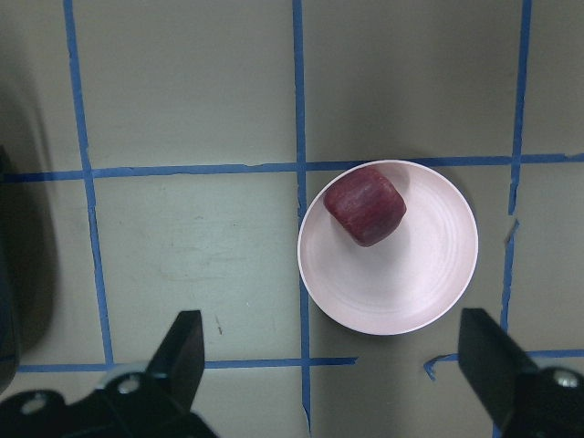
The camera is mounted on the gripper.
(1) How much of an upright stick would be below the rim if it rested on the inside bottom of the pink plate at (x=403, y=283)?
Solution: 22 mm
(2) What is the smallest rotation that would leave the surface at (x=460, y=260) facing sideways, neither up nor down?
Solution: 52°
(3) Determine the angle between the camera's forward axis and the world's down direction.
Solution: 11°
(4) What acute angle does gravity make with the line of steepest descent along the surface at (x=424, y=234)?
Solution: 88°
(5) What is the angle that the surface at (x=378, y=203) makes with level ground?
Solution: 12°
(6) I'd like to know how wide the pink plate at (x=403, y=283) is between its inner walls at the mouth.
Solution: 186 mm
